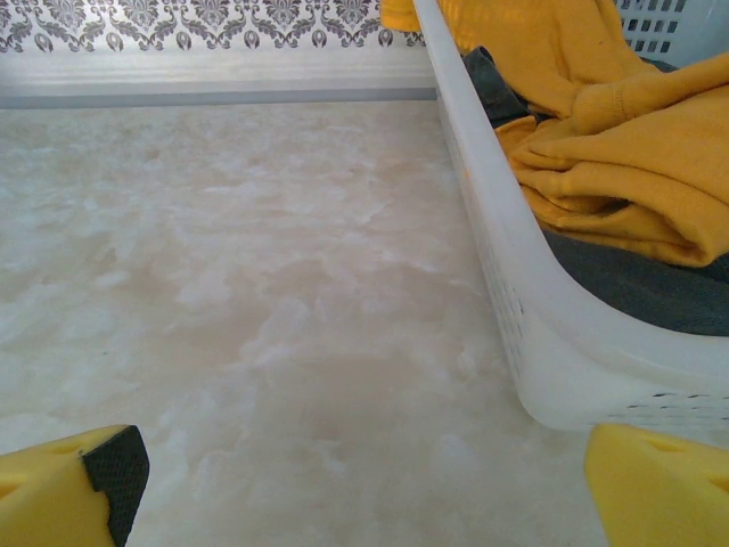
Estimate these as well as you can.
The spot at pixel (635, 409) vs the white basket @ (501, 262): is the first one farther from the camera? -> Yes
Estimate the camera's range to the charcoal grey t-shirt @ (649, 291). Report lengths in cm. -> 14.2 cm
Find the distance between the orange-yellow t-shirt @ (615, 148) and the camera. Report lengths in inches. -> 5.9 in
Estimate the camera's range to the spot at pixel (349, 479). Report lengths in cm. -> 17.3 cm
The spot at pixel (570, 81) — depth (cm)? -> 29.5 cm
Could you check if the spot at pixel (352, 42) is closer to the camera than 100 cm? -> Yes
